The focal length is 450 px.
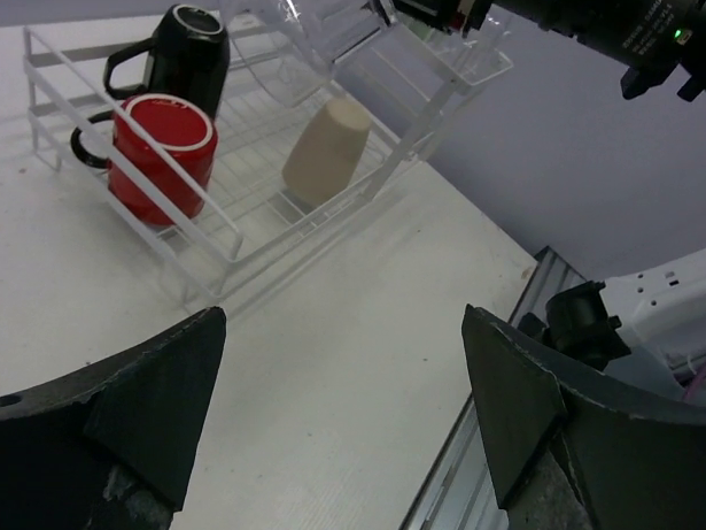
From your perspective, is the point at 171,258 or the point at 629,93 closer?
the point at 629,93

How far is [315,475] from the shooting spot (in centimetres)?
39.3

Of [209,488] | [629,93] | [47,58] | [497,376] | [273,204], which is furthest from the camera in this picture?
[273,204]

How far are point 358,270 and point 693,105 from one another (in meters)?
0.51

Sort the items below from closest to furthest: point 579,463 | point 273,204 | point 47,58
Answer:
1. point 579,463
2. point 47,58
3. point 273,204

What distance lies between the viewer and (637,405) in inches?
2.75

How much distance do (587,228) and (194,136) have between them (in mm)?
643

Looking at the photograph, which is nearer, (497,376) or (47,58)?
(497,376)

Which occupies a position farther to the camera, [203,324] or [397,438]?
[397,438]

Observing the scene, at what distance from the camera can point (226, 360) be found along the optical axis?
41.9 cm

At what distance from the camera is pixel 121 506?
90 mm

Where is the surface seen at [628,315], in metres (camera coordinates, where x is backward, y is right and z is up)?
(-0.448, 0.282, -0.052)

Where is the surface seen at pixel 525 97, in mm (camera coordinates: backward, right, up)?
(-701, 274, 267)

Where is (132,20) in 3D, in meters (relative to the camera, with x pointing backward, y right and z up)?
(-0.650, -0.320, 0.355)

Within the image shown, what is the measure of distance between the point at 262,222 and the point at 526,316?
39.8cm

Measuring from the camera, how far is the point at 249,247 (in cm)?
50.6

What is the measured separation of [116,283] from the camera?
0.41 meters

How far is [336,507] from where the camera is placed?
386 millimetres

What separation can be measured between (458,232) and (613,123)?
27.7cm

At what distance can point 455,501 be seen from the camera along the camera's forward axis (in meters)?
0.43

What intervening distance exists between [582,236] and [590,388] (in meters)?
0.76

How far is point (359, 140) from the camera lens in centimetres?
47.4

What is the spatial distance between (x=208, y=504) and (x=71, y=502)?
31.3cm
